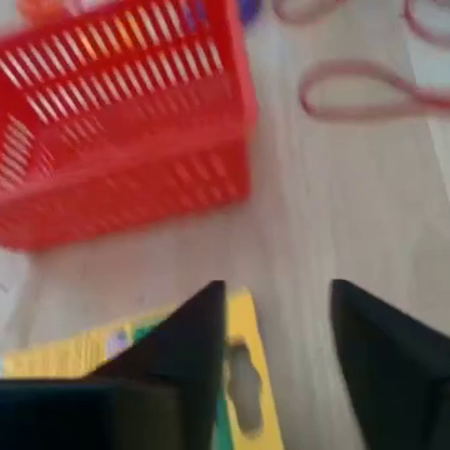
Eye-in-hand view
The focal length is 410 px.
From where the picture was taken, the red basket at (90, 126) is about 243 mm away.
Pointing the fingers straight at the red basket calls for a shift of 100 mm left and 27 mm up.
